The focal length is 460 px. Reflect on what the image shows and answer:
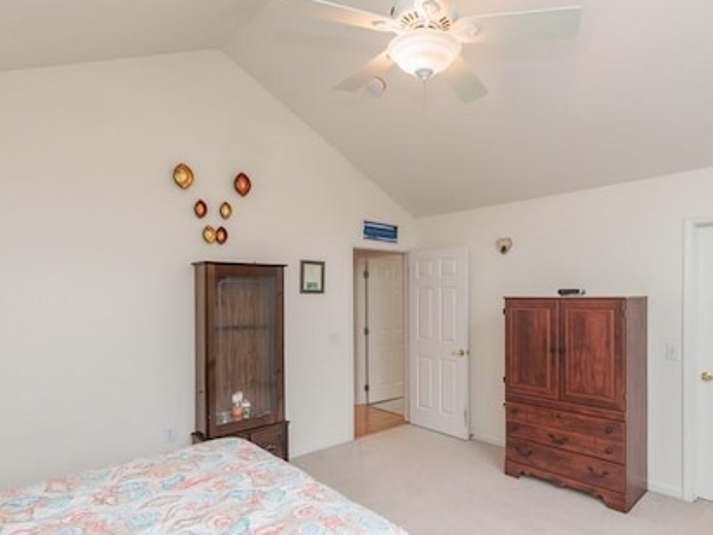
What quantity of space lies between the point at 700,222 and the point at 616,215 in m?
0.56

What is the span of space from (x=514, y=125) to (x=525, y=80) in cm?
42

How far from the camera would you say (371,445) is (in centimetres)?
418

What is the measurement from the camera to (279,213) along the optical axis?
4.01 m

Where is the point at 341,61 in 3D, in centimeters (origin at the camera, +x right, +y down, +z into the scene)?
(-7, -138, 326)

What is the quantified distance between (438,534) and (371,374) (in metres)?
3.34

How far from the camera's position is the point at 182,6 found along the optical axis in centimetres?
280

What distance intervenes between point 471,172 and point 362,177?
1.15 m

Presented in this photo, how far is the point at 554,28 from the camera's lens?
169cm

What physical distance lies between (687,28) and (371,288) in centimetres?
449

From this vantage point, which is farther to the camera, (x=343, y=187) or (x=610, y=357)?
(x=343, y=187)

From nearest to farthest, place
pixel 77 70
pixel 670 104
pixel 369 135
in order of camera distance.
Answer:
pixel 670 104 < pixel 77 70 < pixel 369 135

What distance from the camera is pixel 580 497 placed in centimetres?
292

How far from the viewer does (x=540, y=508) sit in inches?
111

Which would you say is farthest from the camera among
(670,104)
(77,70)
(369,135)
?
(369,135)

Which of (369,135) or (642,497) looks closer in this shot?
(642,497)

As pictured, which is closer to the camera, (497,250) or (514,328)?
(514,328)

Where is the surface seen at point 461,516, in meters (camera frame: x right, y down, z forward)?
(0.68, 1.61, 2.75)

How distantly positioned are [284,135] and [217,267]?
1389 mm

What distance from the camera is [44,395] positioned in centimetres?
296

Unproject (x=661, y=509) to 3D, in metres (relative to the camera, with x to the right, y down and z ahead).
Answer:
(2.03, 1.60, 2.68)

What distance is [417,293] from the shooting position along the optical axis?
16.0 ft

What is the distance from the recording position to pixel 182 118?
3565 mm
